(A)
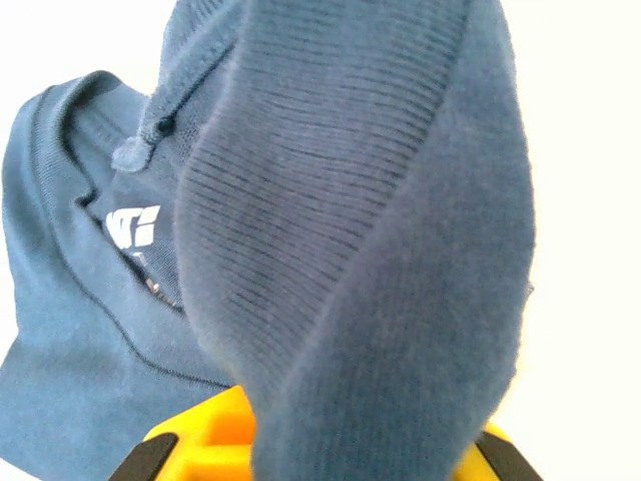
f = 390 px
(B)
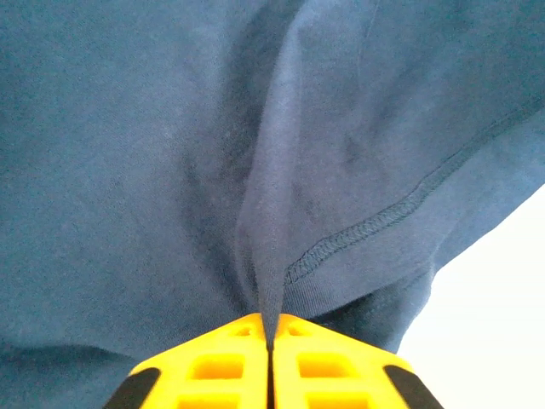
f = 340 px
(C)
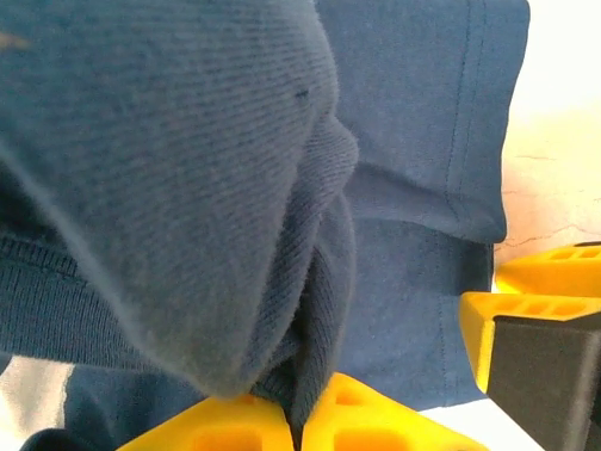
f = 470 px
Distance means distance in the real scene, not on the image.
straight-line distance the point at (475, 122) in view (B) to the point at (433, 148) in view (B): 2 cm
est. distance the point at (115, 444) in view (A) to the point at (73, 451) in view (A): 2 cm
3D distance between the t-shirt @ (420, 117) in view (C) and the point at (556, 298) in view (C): 9 cm
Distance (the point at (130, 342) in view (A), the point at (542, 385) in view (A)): 16 cm
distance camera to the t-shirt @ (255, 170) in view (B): 12 cm
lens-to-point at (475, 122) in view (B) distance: 13 cm
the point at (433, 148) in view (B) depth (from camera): 12 cm
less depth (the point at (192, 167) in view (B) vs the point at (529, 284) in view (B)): The point at (192, 167) in view (B)
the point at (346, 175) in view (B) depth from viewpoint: 12 cm
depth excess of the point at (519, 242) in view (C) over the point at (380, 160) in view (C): 4 cm
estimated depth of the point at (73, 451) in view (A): 17 cm
